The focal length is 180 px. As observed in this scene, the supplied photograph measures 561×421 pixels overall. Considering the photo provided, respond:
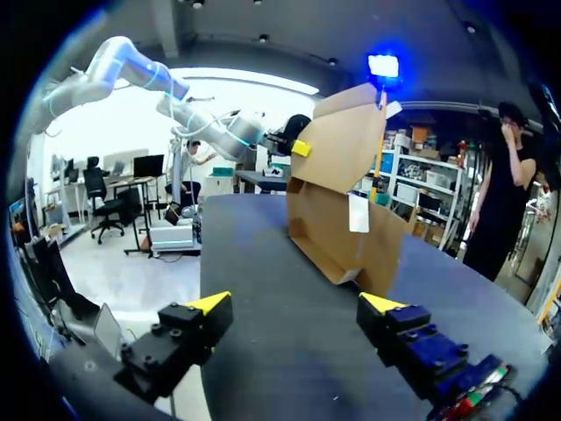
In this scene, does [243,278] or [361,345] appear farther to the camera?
[243,278]

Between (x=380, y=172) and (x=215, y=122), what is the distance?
10.060 ft

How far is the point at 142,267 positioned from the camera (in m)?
1.239

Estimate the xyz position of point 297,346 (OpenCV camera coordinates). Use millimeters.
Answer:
(4, 129, 166)

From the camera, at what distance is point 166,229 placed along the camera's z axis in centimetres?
138.5

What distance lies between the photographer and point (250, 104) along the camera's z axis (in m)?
2.752

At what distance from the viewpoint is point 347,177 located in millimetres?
226

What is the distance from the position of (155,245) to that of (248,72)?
9.437 ft

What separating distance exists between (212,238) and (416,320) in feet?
1.301

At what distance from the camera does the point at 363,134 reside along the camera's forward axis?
0.680 ft

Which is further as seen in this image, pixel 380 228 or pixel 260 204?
pixel 260 204

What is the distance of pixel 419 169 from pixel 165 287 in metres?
3.487

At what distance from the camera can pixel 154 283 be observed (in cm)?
112.1

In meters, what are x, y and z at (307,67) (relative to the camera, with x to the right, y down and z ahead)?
(0.275, -3.166, 2.678)

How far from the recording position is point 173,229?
4.644 feet

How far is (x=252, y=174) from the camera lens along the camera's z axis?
1.992m
